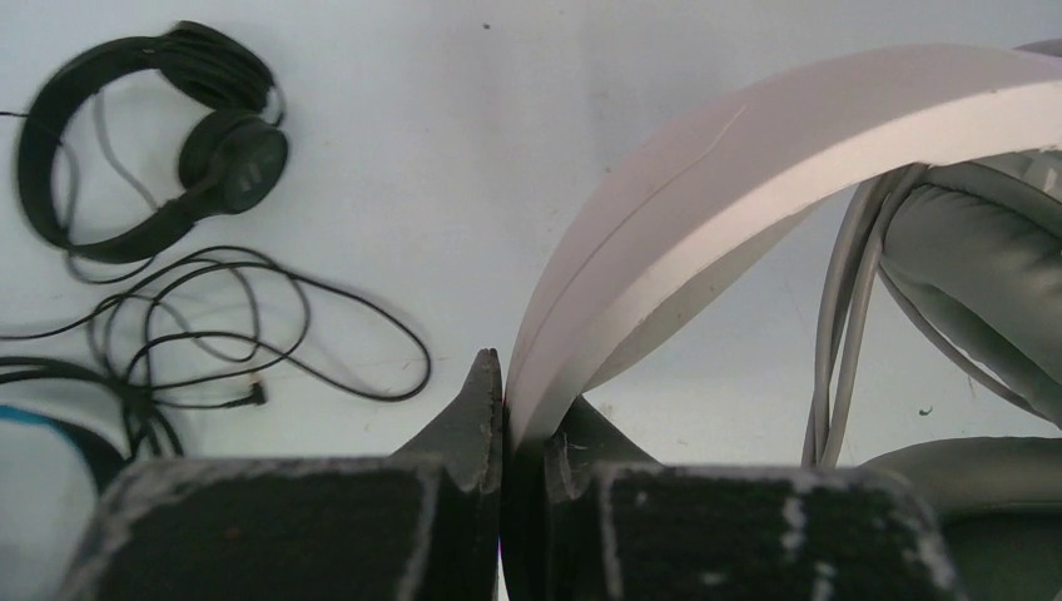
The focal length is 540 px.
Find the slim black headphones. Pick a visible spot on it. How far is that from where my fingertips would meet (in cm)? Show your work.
Where the fingertips would meet: pixel (526, 366), depth: about 14.9 cm
Slim black headphones: pixel (233, 150), depth: about 33.1 cm
Ahead = object depth - fingertip depth = 33.1 - 14.9 = 18.2 cm
Right of the fingertips: about -18.4 cm
Down from the fingertips: about -11.1 cm
Distance = sqrt(ahead^2 + right^2 + down^2) = sqrt(18.2^2 + (-18.4)^2 + (-11.1)^2) = 28.2 cm
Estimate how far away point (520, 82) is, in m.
0.44
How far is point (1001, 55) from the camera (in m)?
0.08
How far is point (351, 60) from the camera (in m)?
0.43
